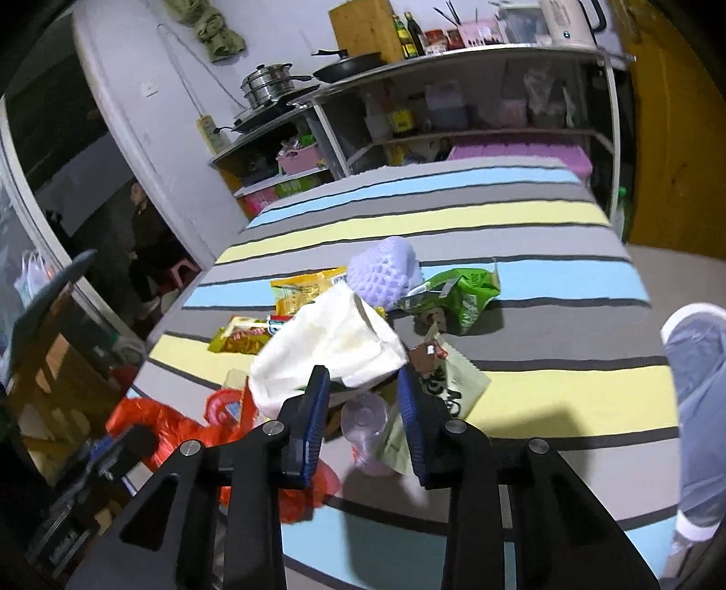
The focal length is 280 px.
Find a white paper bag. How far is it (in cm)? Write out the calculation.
Location: (339, 332)
Edge pixels: (254, 402), (381, 317)
Size in the image = sqrt((381 - 254)**2 + (402 - 317)**2) = 153 px
Physical size ~ 8.5 cm
Distance = focal length * physical size / size in the image = 280 * 8.5 / 153 = 15.6 cm
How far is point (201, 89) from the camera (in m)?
0.976
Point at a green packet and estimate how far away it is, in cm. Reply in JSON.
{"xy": [462, 292], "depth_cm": 14.8}
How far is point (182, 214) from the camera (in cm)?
114.2
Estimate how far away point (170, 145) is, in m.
0.956
